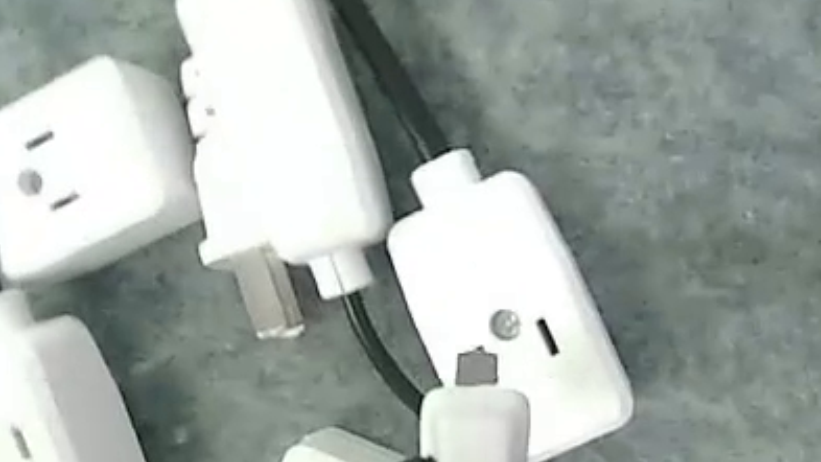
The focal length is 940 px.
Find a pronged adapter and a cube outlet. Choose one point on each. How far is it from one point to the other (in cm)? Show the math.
Pronged adapter: at (276, 103), depth ≈ 16.9 cm
Cube outlet: at (65, 166), depth ≈ 18.3 cm
Difference across the image ≈ 4.5 cm
Depth difference = 18.3 - 16.9 = 1.4 cm
Distance = √(difference across the image² + depth difference²) = √(4.5² + 1.4²) = 4.7 cm
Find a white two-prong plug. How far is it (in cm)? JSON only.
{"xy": [475, 440], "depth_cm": 13.4}
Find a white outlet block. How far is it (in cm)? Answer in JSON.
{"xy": [533, 291], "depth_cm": 17.1}
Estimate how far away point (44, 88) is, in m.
0.18
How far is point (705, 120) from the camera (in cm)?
17.8
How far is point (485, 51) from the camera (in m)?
0.18
